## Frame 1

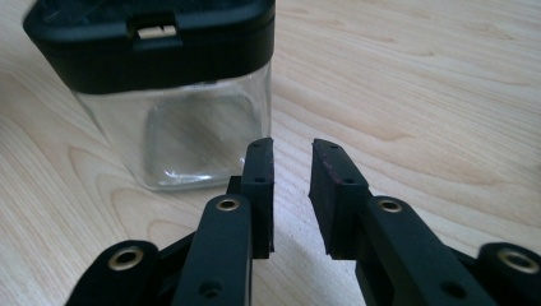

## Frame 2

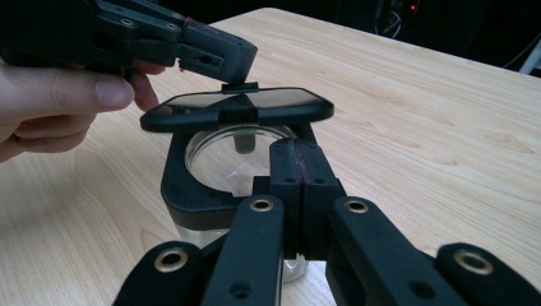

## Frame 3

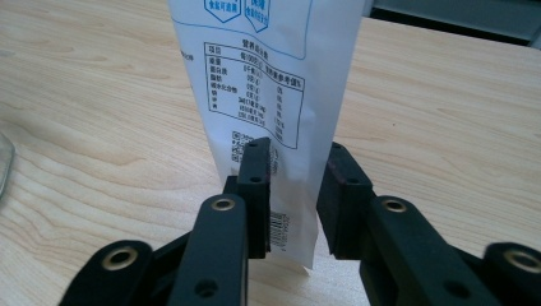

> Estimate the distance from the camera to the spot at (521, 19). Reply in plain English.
The spot at (521, 19) sits about 112.7 centimeters away.
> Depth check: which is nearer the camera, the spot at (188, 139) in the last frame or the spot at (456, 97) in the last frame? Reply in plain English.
The spot at (188, 139) in the last frame is closest.
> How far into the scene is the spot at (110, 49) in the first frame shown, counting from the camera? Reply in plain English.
Approximately 7.5 centimeters.
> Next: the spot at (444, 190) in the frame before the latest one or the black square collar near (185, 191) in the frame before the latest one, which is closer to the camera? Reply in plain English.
It looks like the black square collar near (185, 191) in the frame before the latest one is nearer.
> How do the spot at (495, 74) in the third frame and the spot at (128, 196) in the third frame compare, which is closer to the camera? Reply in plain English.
It looks like the spot at (128, 196) in the third frame is nearer.
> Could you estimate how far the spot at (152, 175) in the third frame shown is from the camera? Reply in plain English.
Roughly 19.6 centimeters.
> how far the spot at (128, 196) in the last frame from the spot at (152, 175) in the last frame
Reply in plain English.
Best guess: 2.1 centimeters.
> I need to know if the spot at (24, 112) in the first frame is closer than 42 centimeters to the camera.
Yes
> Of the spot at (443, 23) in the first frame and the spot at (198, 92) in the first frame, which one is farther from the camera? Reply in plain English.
The farther one is the spot at (443, 23) in the first frame.
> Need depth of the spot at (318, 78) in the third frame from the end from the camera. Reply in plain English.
19.7 centimeters.
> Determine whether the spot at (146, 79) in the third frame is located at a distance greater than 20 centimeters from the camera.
Yes
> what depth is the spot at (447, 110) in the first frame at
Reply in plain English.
Approximately 17.7 centimeters.
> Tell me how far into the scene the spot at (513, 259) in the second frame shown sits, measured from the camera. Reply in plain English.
Looks like 17.7 centimeters.
